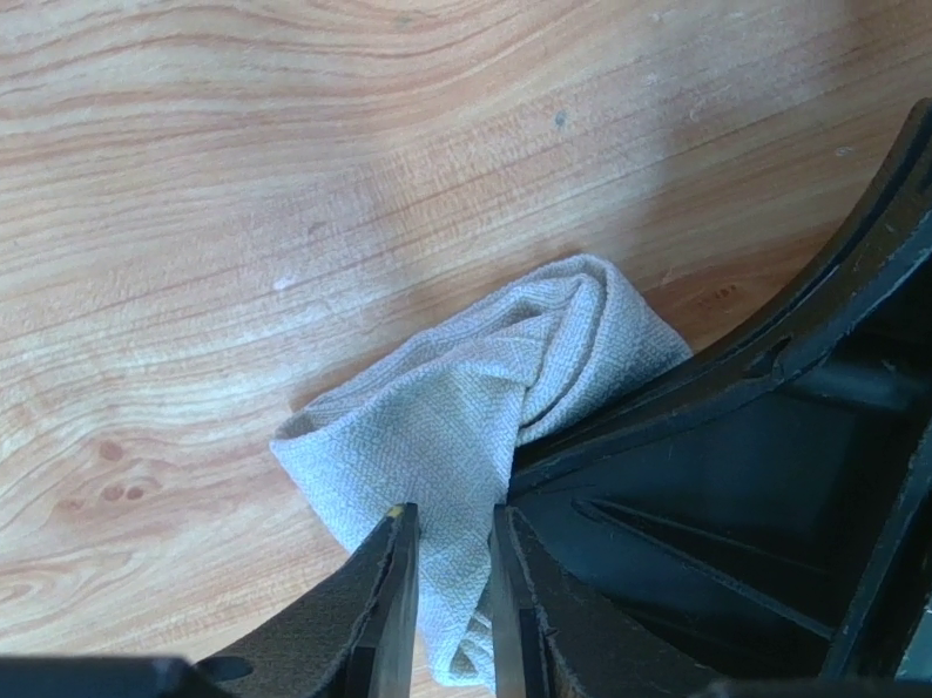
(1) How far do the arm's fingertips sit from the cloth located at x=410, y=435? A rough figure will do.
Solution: 0.02 metres
